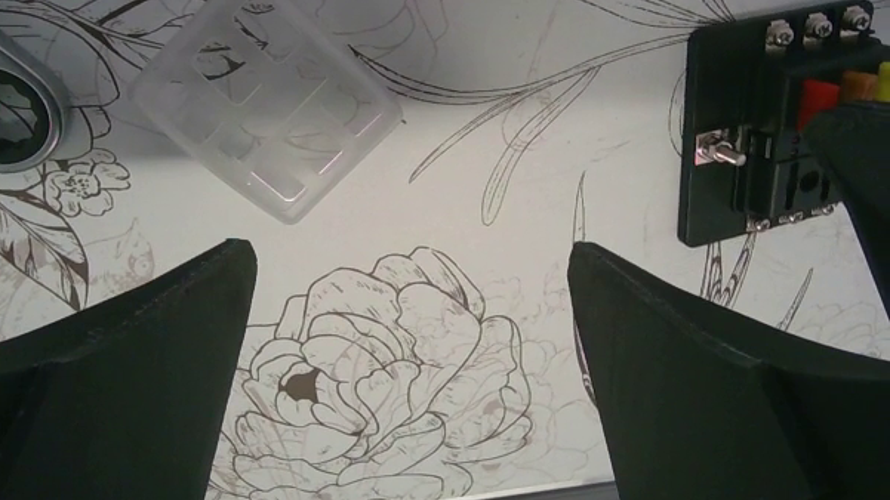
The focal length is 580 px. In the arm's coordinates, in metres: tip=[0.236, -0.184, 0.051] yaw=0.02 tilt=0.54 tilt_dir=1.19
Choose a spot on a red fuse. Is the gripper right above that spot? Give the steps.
Red fuse: pixel (819, 95)
Going straight down, the gripper lands at: (365, 184)
Error right in the image ≈ 0.147 m
Error up in the image ≈ 0.028 m
Image right, in the arm's axes = (cos(yaw), sin(yaw)) = (cos(0.02), sin(0.02)) = (1.000, 0.020)
Image up, in the arm's axes = (-sin(yaw), cos(yaw)) = (-0.020, 1.000)
Move = error right × image right + error up × image up = 0.147 × (1.000, 0.020) + 0.028 × (-0.020, 1.000) = (0.146, 0.031) m
Goal = tip + move = (0.236, -0.184) + (0.146, 0.031) = (0.382, -0.153) m
Length of the move = √(0.146² + 0.031²) = 0.149 m
Lined up (within 0.02 m)? 0.149 ≥ 0.02, so no
